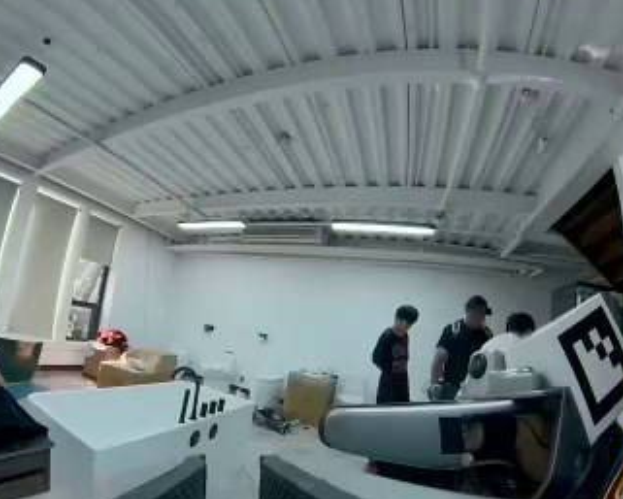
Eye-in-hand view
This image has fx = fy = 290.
The distance from the camera to the surface at (204, 173) is 11.7 ft.
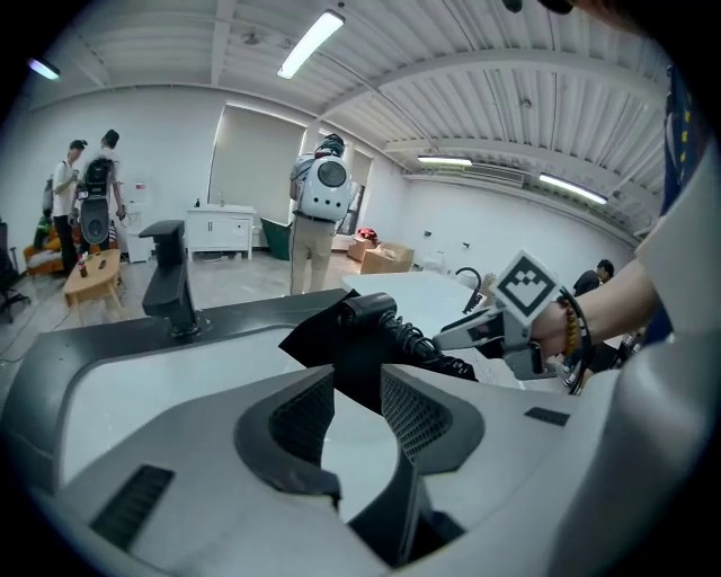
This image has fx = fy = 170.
The distance from the camera to the surface at (352, 159) is 11.6 ft.
